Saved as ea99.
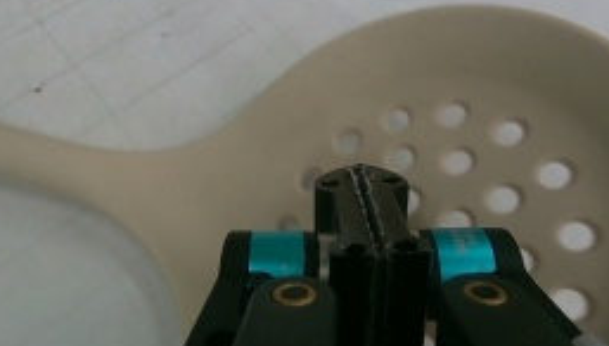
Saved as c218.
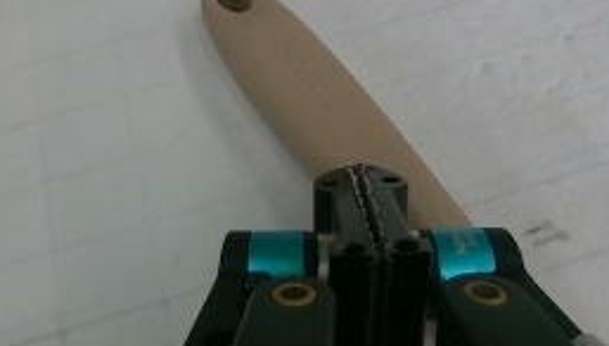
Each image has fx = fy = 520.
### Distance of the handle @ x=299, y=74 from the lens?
121 mm from the camera.

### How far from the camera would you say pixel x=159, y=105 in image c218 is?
139 mm or so.

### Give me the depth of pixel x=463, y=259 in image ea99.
Approximately 80 mm.

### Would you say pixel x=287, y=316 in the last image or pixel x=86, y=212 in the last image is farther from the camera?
The more distant is pixel x=86, y=212 in the last image.

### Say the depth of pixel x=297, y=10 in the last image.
About 149 mm from the camera.

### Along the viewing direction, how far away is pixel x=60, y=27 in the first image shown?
Looks like 149 mm.

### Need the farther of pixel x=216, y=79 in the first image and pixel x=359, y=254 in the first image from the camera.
Pixel x=216, y=79 in the first image is more distant.

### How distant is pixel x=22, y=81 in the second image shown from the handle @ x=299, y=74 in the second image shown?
Best guess: 84 mm.

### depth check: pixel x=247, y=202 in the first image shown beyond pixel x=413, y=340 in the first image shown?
Yes.

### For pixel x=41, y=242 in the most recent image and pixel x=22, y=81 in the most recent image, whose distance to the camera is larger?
pixel x=22, y=81 in the most recent image

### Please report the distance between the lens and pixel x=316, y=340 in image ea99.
Maybe 62 mm.

